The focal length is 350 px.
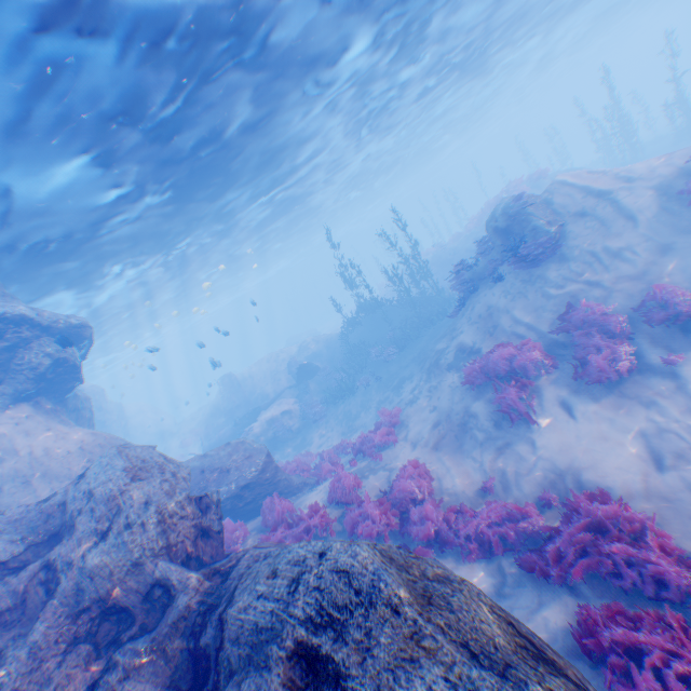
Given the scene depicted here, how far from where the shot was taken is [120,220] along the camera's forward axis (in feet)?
48.5

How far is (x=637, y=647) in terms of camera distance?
4031 millimetres

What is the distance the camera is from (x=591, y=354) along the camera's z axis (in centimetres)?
904

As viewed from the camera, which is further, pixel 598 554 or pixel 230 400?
pixel 230 400

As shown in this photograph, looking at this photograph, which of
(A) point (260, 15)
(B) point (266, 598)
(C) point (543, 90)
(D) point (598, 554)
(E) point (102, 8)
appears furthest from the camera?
(C) point (543, 90)

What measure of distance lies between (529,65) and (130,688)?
47475 millimetres

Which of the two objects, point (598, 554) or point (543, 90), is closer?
point (598, 554)

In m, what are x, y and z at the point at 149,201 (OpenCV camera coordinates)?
(-8.35, -6.14, 14.72)

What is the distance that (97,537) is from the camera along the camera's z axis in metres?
6.21

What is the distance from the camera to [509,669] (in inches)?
103

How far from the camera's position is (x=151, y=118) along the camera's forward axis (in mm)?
10320

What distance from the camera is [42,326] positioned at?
12562mm

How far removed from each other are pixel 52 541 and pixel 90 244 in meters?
12.6

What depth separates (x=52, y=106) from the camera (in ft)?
26.5

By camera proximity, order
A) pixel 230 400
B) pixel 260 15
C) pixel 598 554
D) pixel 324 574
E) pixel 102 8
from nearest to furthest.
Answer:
pixel 324 574, pixel 598 554, pixel 102 8, pixel 260 15, pixel 230 400

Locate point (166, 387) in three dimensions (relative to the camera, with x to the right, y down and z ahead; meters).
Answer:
(-33.49, 7.79, 64.75)

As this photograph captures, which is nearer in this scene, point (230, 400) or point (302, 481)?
point (302, 481)

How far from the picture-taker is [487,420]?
396 inches

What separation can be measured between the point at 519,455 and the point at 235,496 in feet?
30.0

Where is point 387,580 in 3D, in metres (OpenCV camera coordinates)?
(0.39, 2.19, 3.22)

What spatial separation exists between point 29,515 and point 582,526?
11116 mm

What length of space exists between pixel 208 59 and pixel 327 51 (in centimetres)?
500

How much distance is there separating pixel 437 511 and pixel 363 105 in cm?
1996
